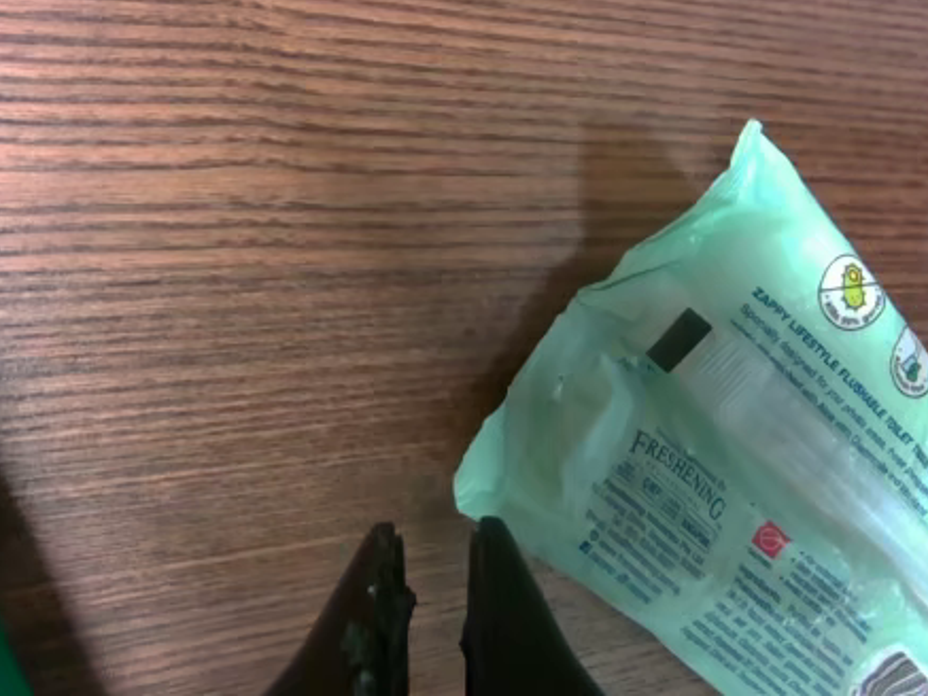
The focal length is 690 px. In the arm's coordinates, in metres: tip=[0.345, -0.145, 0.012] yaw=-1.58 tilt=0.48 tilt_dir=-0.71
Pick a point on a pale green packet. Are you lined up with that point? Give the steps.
Pale green packet: at (735, 459)
Spot straight below the gripper: (391, 499)
Error right in the image ≈ 0.053 m
Error up in the image ≈ 0.008 m
Image right, in the arm's axes = (cos(yaw), sin(yaw)) = (cos(-1.58), sin(-1.58)) = (-0.009, -1.000)
Image up, in the arm's axes = (-sin(yaw), cos(yaw)) = (1.000, -0.009)
Move = error right × image right + error up × image up = 0.053 × (-0.009, -1.000) + 0.008 × (1.000, -0.009) = (0.008, -0.053) m
Goal = tip + move = (0.345, -0.145) + (0.008, -0.053) = (0.353, -0.198) m
Length of the move = √(0.008² + (-0.053)²) = 0.054 m
Lined up (within 0.02 m)? 0.054 ≥ 0.02, so no
